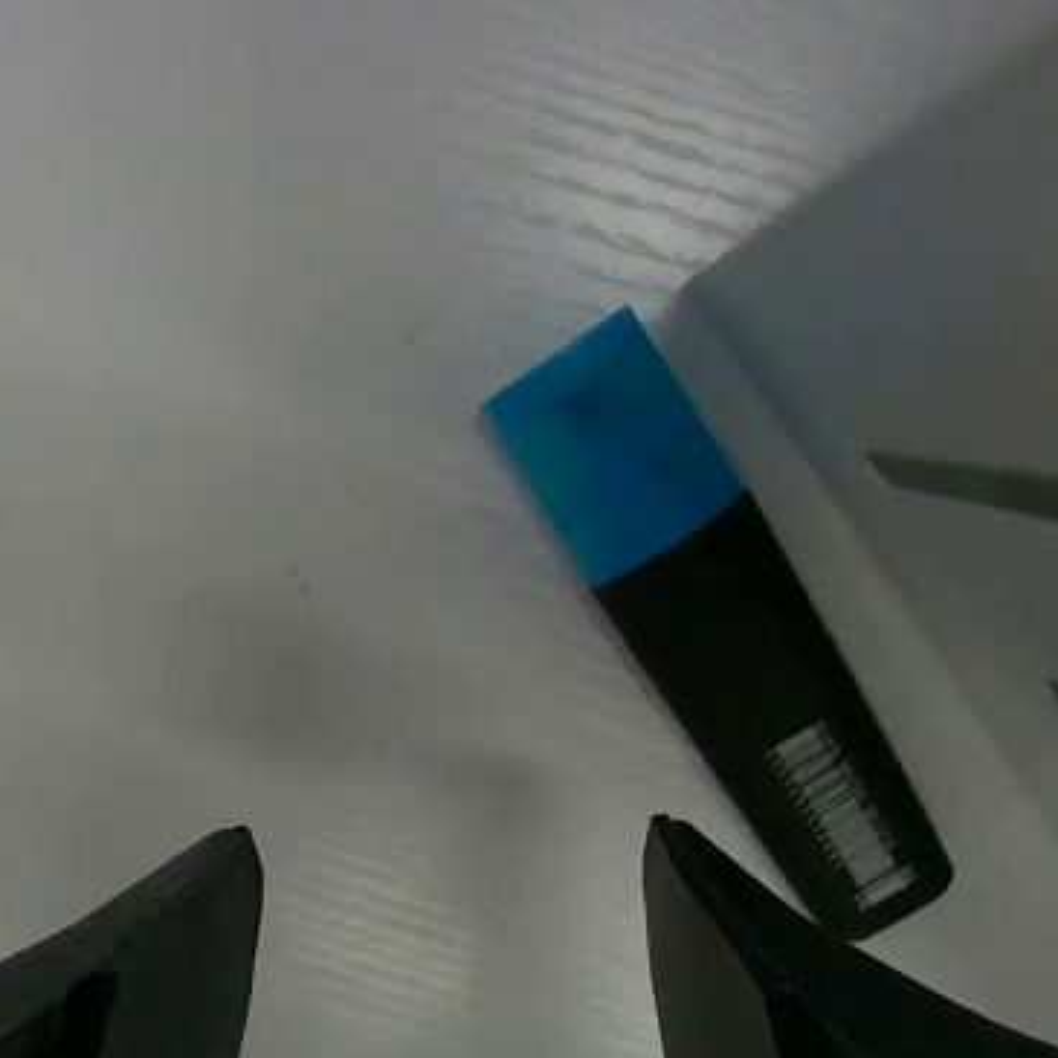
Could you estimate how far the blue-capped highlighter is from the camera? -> ~165 millimeters
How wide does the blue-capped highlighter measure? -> ~26 millimeters
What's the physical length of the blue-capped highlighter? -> ~103 millimeters
